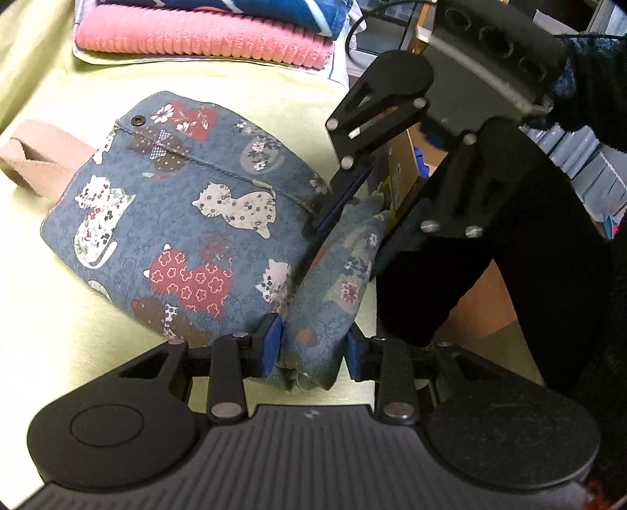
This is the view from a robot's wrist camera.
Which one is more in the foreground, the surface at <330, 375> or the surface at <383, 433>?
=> surface at <383, 433>
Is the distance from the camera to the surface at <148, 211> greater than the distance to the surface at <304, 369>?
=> Yes
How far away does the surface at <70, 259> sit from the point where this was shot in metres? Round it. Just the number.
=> 0.15
